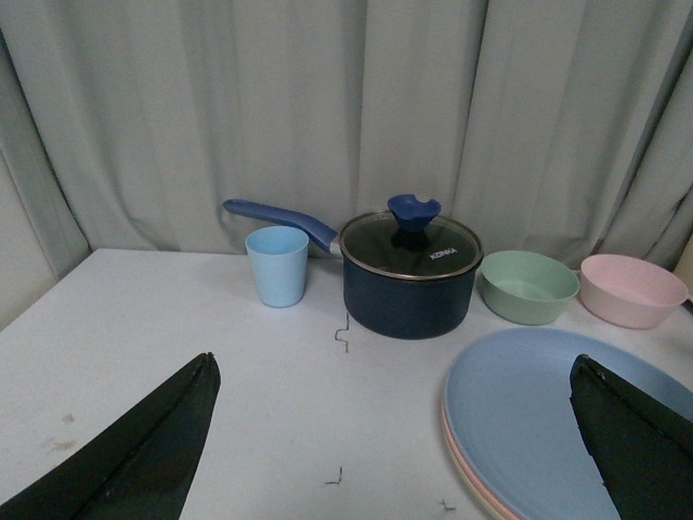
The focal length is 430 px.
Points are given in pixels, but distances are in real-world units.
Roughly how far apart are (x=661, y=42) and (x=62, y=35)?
0.65 metres

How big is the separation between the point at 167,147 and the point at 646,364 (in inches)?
23.29

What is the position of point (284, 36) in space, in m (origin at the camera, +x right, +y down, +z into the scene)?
(-0.068, -0.250, 0.466)

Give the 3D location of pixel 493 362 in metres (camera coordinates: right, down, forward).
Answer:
(0.149, 0.098, 0.439)

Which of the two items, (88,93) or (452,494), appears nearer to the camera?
(452,494)

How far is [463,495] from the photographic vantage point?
33.8cm

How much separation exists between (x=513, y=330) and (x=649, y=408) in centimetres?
39.6

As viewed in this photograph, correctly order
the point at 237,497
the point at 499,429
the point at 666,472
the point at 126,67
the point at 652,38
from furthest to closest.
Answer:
the point at 126,67 > the point at 652,38 > the point at 499,429 > the point at 237,497 > the point at 666,472

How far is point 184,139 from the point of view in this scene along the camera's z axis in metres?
0.54

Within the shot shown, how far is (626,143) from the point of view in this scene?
1.676 ft

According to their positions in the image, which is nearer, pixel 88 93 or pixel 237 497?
pixel 237 497

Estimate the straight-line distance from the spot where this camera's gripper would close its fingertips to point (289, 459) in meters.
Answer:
0.31

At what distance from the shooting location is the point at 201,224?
24.42 inches

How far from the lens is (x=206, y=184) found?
0.57 meters

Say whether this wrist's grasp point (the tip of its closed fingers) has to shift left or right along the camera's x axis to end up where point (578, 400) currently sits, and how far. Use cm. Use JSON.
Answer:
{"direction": "right", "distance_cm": 4.4}

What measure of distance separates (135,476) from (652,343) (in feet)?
1.95

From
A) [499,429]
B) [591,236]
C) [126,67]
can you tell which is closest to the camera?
[499,429]

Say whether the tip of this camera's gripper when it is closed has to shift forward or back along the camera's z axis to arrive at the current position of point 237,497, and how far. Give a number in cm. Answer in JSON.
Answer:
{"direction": "forward", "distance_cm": 23.6}

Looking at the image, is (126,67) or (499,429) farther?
(126,67)

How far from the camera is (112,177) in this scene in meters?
0.58

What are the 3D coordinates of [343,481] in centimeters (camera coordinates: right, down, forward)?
(-0.2, 17.5, 35.0)

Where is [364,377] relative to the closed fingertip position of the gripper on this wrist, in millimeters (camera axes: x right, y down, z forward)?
(10, 95, 351)

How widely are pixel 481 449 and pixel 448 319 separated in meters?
0.17

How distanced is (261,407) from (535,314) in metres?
0.33

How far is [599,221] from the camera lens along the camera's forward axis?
576mm

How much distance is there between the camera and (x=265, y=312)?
0.55 meters

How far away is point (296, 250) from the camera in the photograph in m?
0.50
